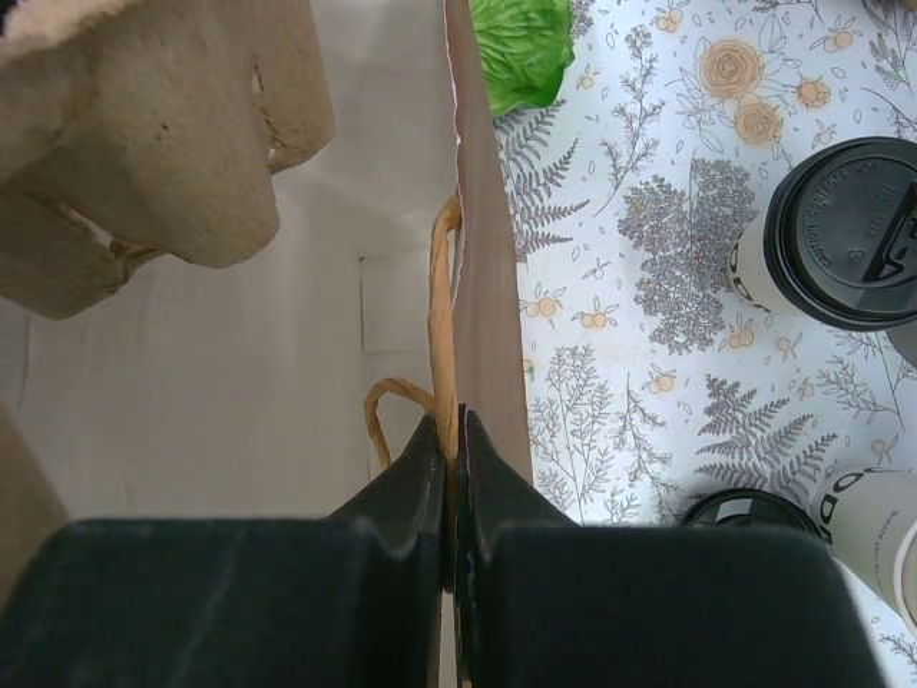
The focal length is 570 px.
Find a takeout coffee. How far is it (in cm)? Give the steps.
Location: (846, 230)
Edges: (822, 152), (822, 321)
Size in pixels = 321 - 152 = 169 px
Actual size ~ 7.9 cm
Distance from the camera = focal length * actual size / size in pixels = 570 * 7.9 / 169 = 26.6 cm
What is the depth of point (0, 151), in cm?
6.3
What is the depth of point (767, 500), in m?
0.348
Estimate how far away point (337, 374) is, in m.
0.363
